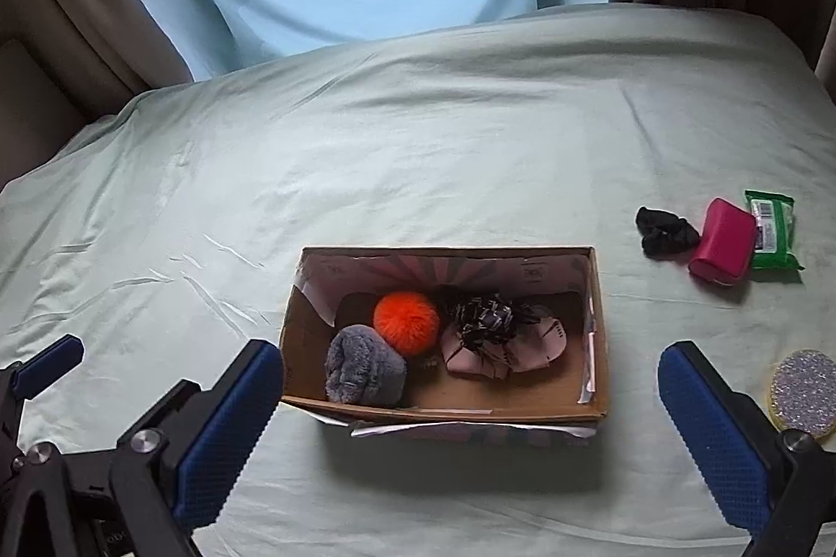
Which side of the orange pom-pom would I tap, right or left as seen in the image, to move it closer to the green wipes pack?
left

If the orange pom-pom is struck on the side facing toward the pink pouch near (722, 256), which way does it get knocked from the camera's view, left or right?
left

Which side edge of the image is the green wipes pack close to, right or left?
right

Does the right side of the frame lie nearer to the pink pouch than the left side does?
yes

